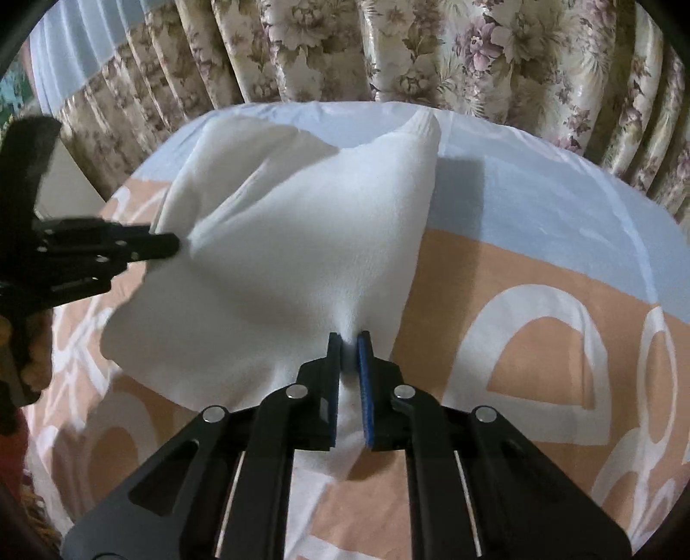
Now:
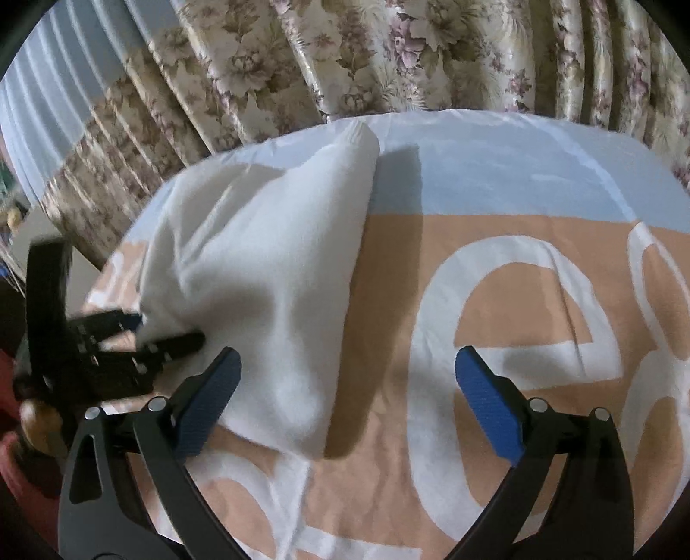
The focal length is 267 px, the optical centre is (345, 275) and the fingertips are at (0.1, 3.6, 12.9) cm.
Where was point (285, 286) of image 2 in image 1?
[343, 290]
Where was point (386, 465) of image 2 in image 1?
[403, 491]
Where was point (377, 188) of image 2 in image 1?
[434, 196]
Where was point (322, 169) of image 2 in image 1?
[388, 160]
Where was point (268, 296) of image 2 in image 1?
[320, 296]
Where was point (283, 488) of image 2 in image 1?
[292, 499]
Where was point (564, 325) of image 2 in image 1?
[578, 389]
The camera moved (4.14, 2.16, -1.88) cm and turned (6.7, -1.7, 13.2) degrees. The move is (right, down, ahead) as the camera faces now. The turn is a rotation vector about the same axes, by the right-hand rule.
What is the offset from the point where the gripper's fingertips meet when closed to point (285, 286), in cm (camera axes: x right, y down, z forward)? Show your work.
Same point in image 1: (343, 290)
Lens distortion: small
With the camera's turn undone = (343, 290) rotated by (-6.7, 1.7, -13.2) degrees = (358, 321)
Shift in x = 358 - 285 = 73 px
Pixels from centre = 358 - 345 = 13 px
Depth = (focal length * move right - pixels from centre * move ahead) / shift = (267 * 4.14 - 13 * (-1.88)) / 73 = (1105.38 - (-24.44)) / 73 = 1129.82 / 73 = 15.5 cm
Right of the camera = (x - centre x) * depth / focal length = (285 - 345) * 15.5 / 267 = -3.5 cm
Down from the camera = (y - centre y) * depth / focal length = (286 - 275) * 15.5 / 267 = 0.6 cm
Offset = (right, down, depth) - fingertips = (-3.5, 0.6, 15.5) - (0.1, 3.6, 12.9) = (-3.6, -3.0, 2.6) cm
Is that point where the fingertips would close? no
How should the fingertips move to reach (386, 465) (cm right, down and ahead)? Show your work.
Same point in image 1: (403, 491)
Lens distortion: too large to triangulate
Depth: about 11.0 cm
Right of the camera: about 2.1 cm
Down from the camera: about 9.7 cm
Offset = (right, down, depth) - fingertips = (2.1, 9.7, 11.0) - (0.1, 3.6, 12.9) = (2.0, 6.1, -1.9) cm
Is that point where the fingertips would close? no
